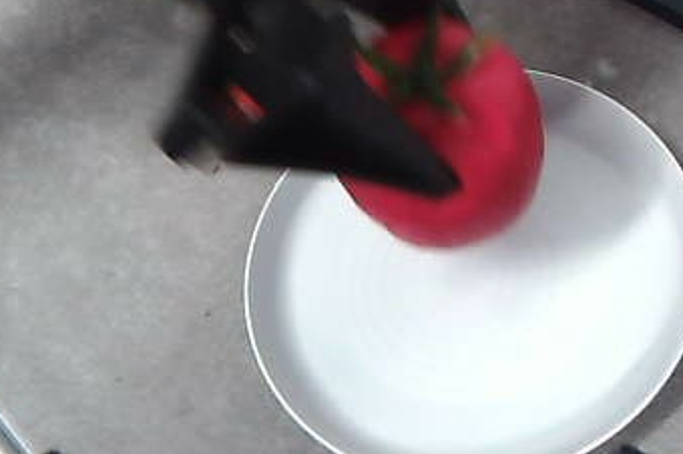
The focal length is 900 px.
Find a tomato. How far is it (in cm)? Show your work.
Pixel: (469, 141)
Opposite edges: (432, 248), (463, 21)
Span in pixels = √((463 - 432)² + (248 - 21)²) = 229 px
Physical span ≈ 8.1 cm
Distance from the camera = focal length × physical span / span in pixels = 900 × 8.1 / 229 = 31.8 cm
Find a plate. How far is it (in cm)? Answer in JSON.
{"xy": [525, 344], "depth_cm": 35.9}
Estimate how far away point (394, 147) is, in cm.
27.7
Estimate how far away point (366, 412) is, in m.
0.36
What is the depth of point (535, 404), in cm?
34.7
